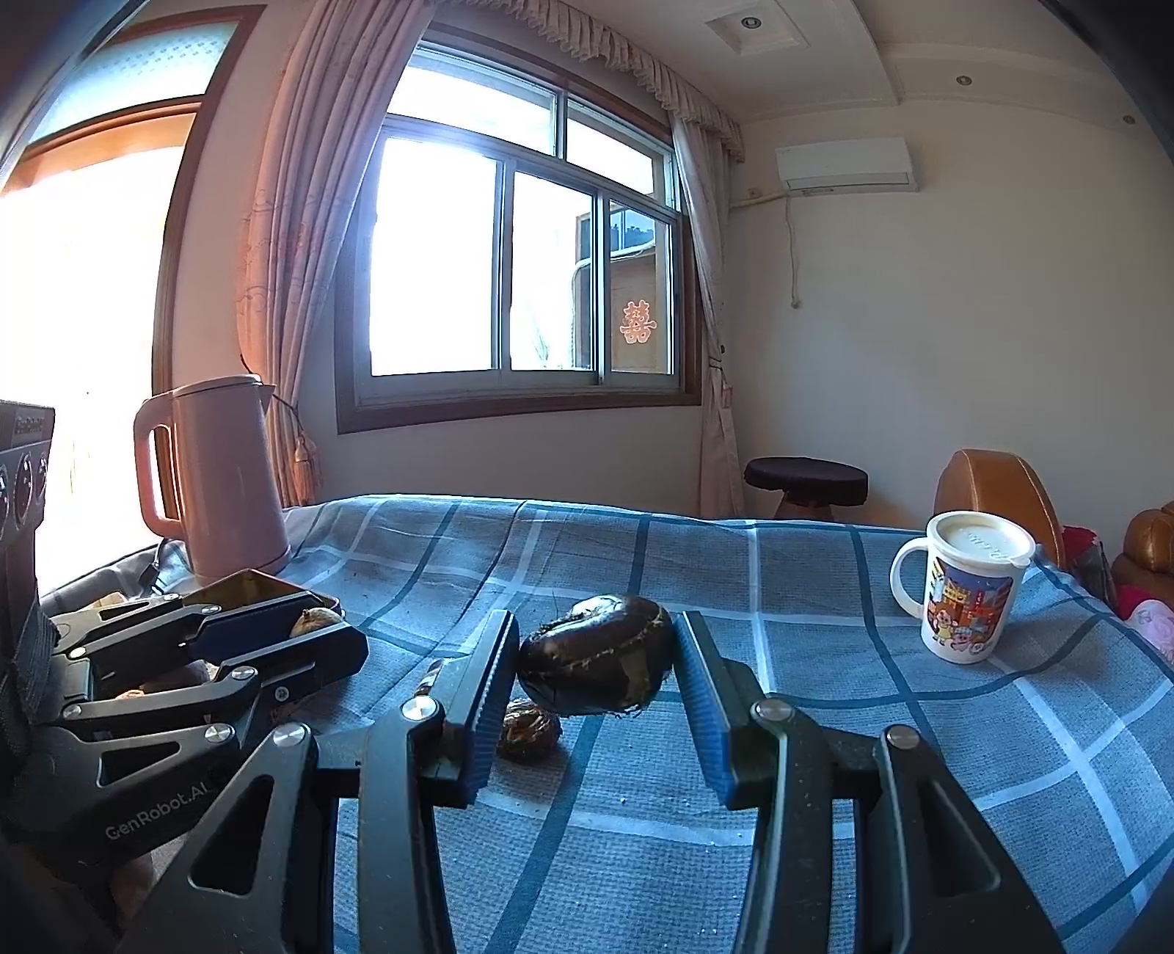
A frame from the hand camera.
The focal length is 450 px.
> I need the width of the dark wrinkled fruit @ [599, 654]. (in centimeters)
3.9 centimeters.
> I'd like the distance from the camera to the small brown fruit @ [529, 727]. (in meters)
0.209 meters.
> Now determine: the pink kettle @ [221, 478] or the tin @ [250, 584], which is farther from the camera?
The pink kettle.
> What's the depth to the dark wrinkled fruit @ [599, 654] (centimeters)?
9.9 centimeters.
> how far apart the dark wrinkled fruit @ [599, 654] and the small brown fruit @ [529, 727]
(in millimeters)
140 millimeters.
